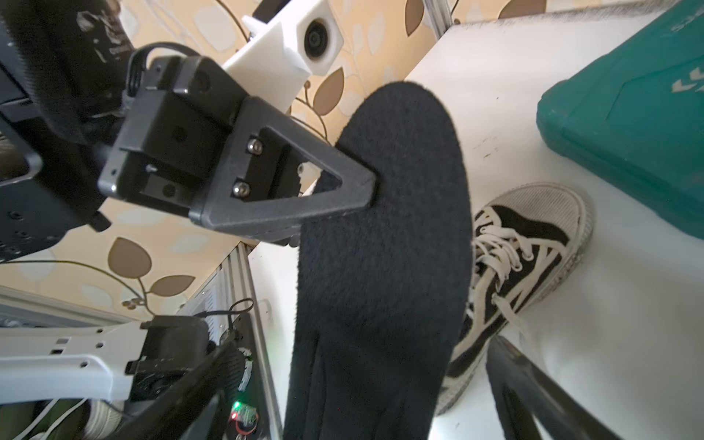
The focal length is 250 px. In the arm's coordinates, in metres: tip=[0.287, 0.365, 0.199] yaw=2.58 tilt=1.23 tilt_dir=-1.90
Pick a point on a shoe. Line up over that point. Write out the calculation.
Shoe: pixel (534, 225)
Where the gripper would land: (478, 403)
Error right in the picture ≈ 0.095 m
Error up in the picture ≈ 0.120 m
Picture right, in the arm's axes = (cos(yaw), sin(yaw)) = (cos(2.58), sin(2.58)) = (-0.846, 0.533)
Picture up, in the arm's axes = (-sin(yaw), cos(yaw)) = (-0.533, -0.846)
Move = error right × picture right + error up × picture up = 0.095 × (-0.846, 0.533) + 0.120 × (-0.533, -0.846) = (-0.144, -0.051) m
Goal = tip + move = (0.287, 0.365) + (-0.144, -0.051) = (0.143, 0.314) m
Distance to move = √((-0.144)² + (-0.051)²) = 0.153 m
Lined up before moving (within 0.02 m)? 0.153 ≥ 0.02, so no
